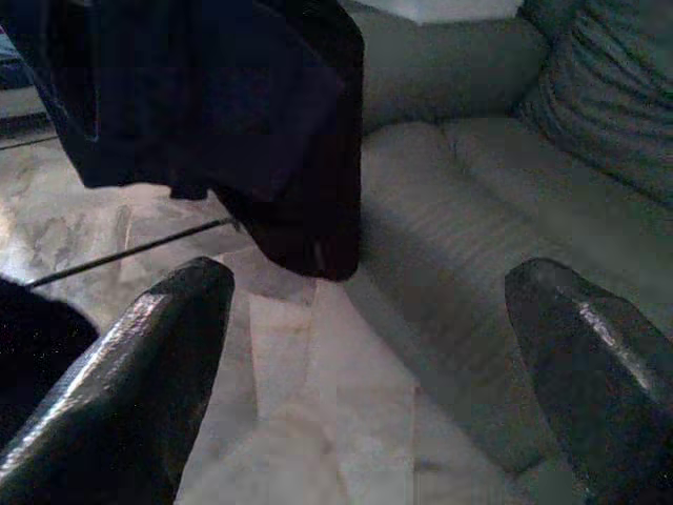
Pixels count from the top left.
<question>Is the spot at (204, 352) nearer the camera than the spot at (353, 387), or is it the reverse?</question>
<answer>The spot at (204, 352) is nearer the lens.</answer>
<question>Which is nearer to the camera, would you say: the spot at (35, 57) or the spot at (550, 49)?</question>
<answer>The spot at (35, 57) is closest.</answer>
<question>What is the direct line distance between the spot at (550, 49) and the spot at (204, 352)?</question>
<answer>About 102.8 centimeters, straight-line.</answer>
